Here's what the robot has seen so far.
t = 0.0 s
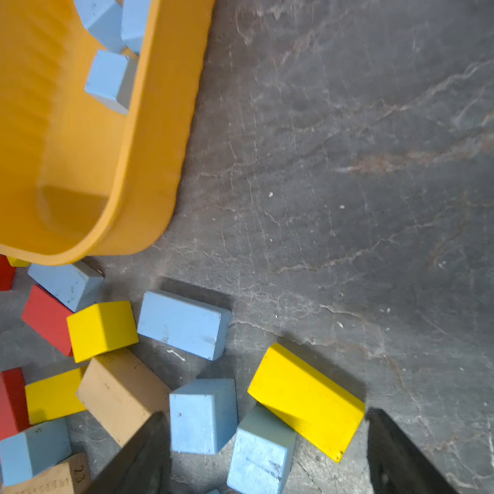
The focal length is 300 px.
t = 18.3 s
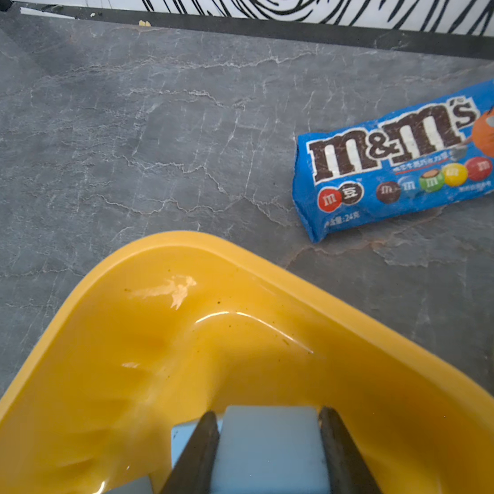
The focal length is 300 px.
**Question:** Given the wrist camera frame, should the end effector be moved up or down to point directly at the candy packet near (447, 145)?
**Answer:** Up

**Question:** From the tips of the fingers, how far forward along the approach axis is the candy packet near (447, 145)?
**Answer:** 90 millimeters

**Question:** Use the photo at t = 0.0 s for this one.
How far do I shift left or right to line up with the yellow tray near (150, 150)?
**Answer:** 69 millimeters to the left

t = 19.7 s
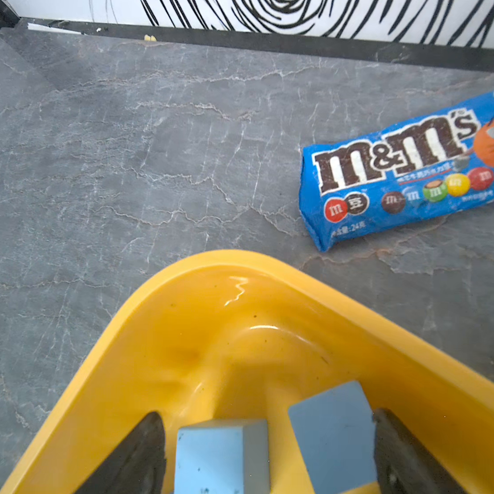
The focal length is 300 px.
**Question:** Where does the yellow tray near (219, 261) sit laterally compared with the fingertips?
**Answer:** 18 millimeters to the left

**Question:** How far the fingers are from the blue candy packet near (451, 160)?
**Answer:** 140 millimeters

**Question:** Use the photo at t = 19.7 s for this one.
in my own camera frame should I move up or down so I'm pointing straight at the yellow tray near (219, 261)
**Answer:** Up

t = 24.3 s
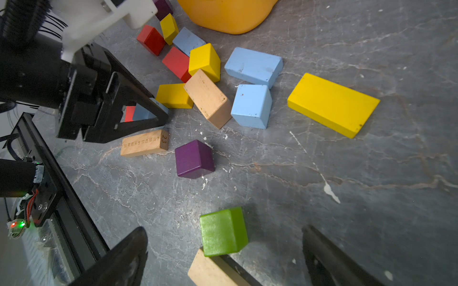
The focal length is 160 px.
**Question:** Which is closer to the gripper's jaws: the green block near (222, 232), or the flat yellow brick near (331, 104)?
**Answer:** The green block

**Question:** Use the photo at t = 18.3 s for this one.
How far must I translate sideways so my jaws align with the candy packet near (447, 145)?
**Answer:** 86 millimeters to the right

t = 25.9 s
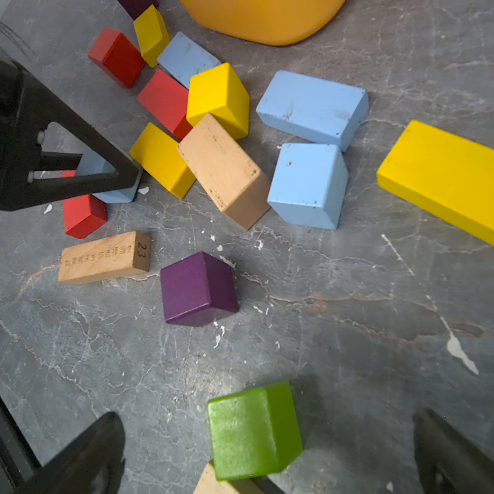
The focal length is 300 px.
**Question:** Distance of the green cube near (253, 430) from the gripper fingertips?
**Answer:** 32 millimeters

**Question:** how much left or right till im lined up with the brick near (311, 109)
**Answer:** 24 millimeters to the right

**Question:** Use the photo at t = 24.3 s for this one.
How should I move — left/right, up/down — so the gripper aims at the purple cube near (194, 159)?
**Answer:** 30 millimeters to the left; 4 millimeters up

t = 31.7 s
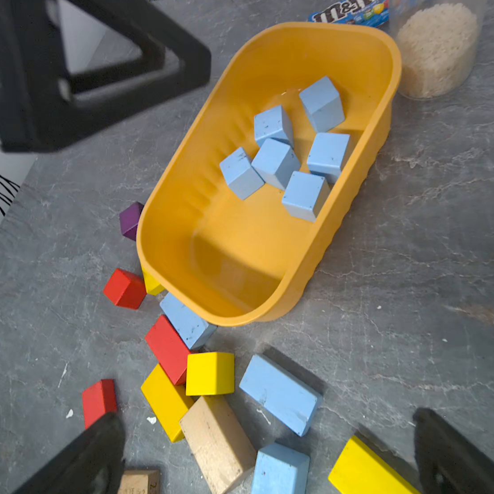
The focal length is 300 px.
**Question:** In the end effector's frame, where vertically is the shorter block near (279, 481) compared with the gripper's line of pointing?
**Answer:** 124 millimeters down

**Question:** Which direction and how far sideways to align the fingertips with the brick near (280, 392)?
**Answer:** 9 millimeters to the right

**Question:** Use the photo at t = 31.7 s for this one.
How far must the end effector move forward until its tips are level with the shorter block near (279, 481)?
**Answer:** 51 millimeters

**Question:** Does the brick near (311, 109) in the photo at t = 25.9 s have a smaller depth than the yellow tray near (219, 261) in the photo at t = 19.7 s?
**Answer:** Nope

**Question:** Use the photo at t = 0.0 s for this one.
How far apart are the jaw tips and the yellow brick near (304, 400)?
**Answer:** 77 millimeters

